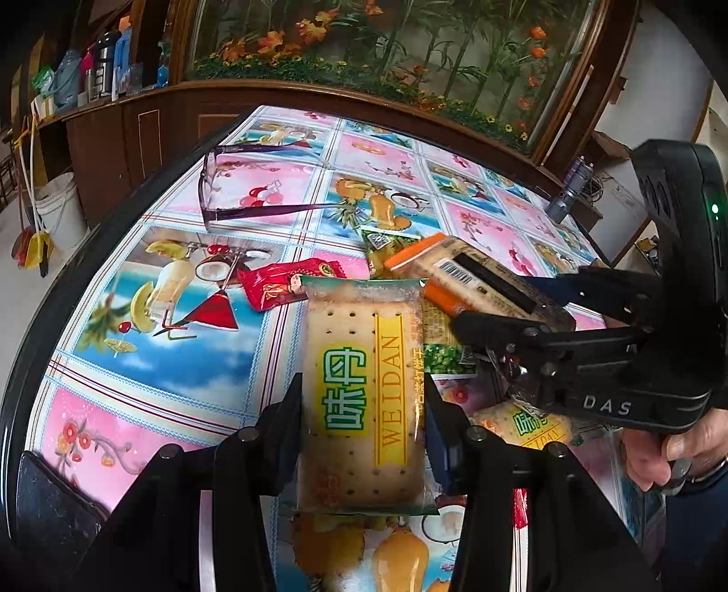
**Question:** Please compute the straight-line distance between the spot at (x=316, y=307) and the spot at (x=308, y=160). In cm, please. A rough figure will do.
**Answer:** 26 cm

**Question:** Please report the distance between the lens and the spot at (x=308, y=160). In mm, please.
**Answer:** 307 mm

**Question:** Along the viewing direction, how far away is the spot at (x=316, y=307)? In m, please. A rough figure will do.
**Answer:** 0.12 m

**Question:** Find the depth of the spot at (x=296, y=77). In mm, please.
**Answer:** 835 mm

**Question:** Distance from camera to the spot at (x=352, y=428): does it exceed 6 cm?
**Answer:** yes

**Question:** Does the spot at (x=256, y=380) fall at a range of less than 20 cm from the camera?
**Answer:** yes

